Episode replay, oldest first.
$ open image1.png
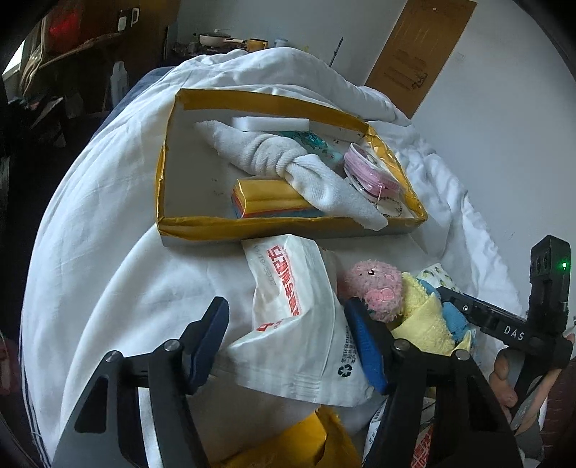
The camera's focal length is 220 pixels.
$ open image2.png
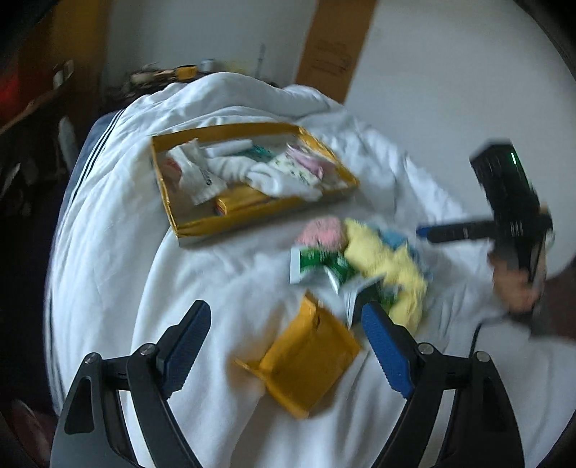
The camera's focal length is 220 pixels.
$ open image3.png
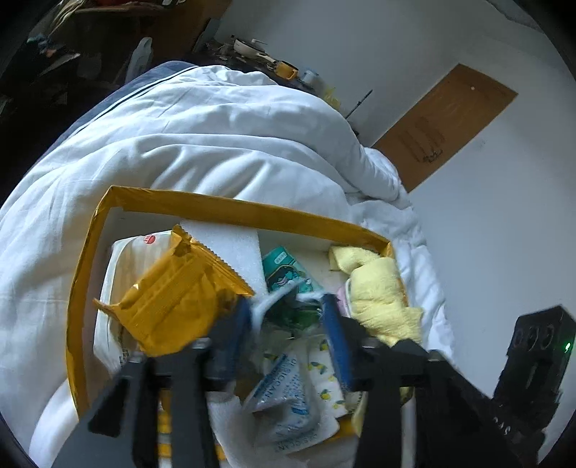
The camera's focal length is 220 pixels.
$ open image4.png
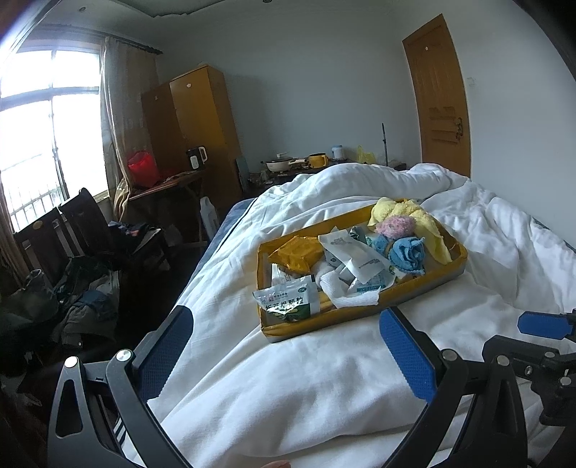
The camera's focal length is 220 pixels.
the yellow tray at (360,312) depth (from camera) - 9.4 inches
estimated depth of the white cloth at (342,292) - 9.6 inches
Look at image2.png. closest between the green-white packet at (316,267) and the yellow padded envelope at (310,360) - The yellow padded envelope
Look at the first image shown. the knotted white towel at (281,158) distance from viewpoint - 6.7 inches
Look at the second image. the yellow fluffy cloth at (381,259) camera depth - 7.8 inches
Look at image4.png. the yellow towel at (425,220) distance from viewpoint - 10.1 inches
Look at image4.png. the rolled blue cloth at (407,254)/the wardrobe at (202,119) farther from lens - The wardrobe
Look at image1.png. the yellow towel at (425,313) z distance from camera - 4.8 inches
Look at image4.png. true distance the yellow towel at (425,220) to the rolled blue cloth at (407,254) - 2.7 inches
